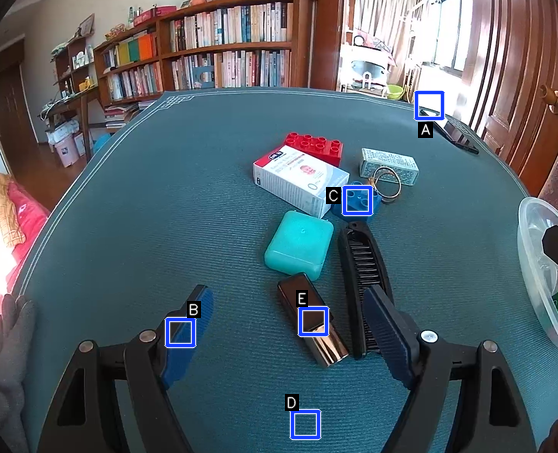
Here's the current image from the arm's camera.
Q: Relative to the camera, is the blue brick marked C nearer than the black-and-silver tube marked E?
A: No.
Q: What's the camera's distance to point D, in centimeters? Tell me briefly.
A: Point D has a depth from the camera of 9.4 cm.
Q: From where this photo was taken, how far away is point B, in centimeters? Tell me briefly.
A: The camera is separated from point B by 7.5 cm.
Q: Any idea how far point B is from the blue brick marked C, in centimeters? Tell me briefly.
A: The straight-line distance between point B and the blue brick marked C is 16.1 cm.
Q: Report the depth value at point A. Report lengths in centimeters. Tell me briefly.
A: Along the camera's viewing axis, point A is 272.5 cm out.
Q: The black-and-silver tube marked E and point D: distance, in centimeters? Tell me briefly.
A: The Euclidean distance from the black-and-silver tube marked E to point D measures 6.2 cm.
